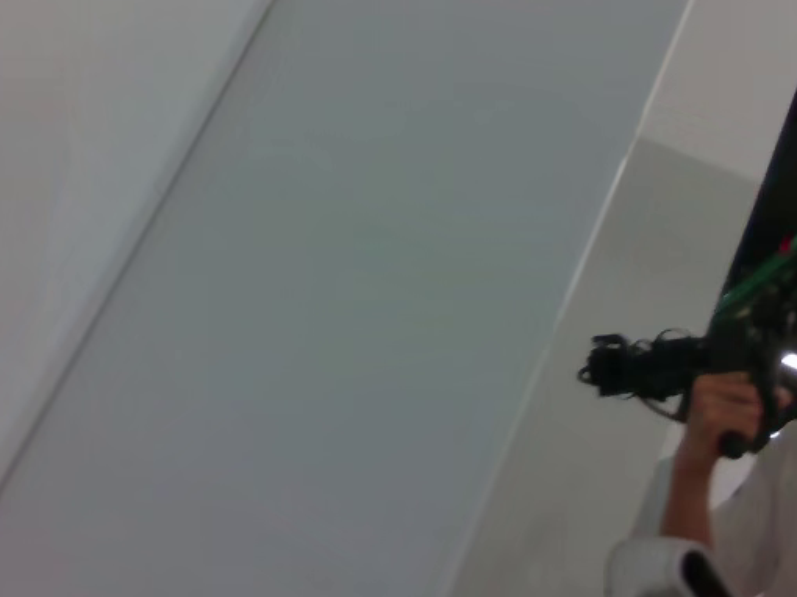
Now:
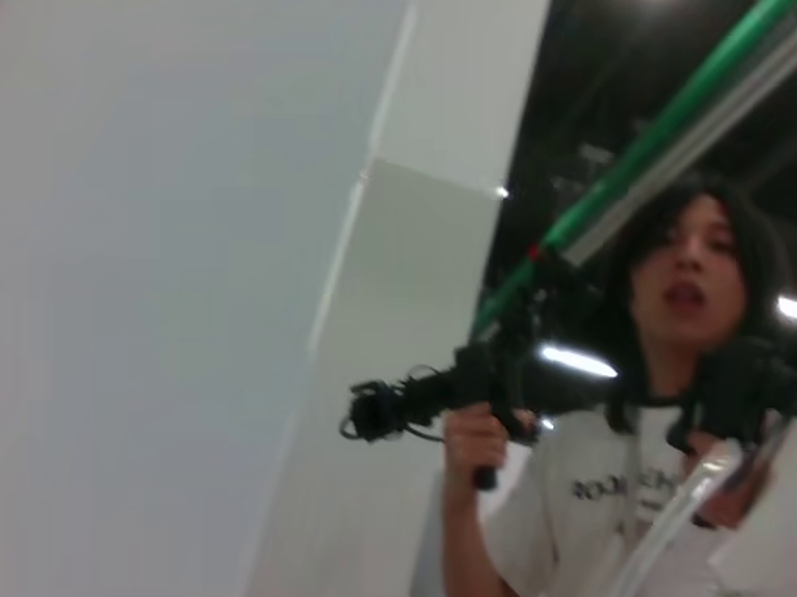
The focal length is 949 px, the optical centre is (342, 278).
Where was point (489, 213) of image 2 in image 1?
[750, 199]
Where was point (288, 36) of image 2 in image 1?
[569, 7]
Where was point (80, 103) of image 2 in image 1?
[366, 63]
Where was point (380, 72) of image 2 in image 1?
[660, 46]
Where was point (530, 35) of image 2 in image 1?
out of view
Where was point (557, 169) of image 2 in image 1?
out of view
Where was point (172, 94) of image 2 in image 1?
[451, 59]
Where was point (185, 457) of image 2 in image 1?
[431, 400]
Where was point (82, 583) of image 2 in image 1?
[331, 499]
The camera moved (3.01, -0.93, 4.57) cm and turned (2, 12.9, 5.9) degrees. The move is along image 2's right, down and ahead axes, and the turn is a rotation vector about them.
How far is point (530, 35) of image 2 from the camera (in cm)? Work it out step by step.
Match in image 1: out of view, so can't triangulate
Depth by eye ~ 210.0 cm
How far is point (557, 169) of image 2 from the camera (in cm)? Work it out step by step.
Match in image 1: out of view, so can't triangulate
Depth by eye ~ 393.0 cm
